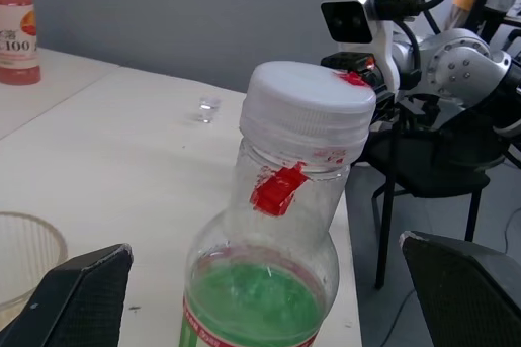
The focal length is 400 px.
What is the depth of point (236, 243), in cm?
15.4
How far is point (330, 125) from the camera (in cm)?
11.4
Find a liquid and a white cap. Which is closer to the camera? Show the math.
Liquid: at (256, 306), depth: about 15.0 cm
White cap: at (306, 112), depth: about 11.3 cm
Compare the depths: 11.3 < 15.0
Answer: white cap
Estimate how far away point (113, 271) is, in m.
0.087
